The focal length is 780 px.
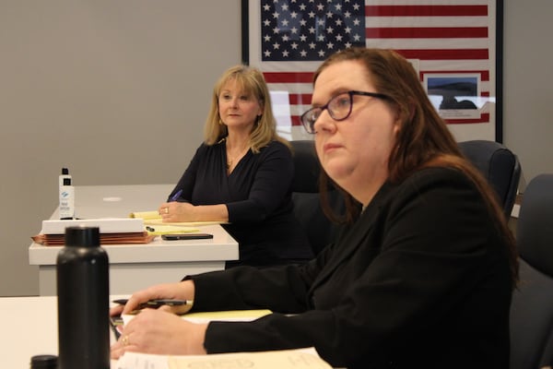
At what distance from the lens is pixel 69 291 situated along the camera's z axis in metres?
1.00

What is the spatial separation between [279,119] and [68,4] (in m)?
1.59

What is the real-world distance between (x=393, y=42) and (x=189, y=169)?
235 centimetres

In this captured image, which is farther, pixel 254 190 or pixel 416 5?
pixel 416 5

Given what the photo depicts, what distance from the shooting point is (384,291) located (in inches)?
49.5

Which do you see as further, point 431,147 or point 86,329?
point 431,147

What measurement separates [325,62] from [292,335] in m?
0.63

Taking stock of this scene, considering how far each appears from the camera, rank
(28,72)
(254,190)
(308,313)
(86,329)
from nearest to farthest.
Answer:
(86,329)
(308,313)
(254,190)
(28,72)

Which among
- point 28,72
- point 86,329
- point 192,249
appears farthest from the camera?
point 28,72

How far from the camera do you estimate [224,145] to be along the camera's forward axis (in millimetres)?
3664

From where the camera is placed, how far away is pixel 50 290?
2.47 meters

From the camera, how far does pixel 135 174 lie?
524 centimetres

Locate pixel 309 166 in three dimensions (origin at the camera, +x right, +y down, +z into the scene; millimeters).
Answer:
(148, -81, 3518)

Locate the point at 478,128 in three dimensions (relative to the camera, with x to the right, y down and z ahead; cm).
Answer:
(144, -40, 554)

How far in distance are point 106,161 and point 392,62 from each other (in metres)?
3.90

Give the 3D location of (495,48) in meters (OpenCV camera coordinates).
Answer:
(1.55, -0.96, 5.51)

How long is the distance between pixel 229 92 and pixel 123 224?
1262 mm

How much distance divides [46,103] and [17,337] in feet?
12.7

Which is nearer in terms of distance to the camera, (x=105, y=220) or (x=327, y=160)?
(x=327, y=160)

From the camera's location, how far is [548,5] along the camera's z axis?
218 inches

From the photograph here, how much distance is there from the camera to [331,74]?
1579 mm

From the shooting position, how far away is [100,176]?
17.1 ft

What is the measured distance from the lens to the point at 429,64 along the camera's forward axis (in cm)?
549
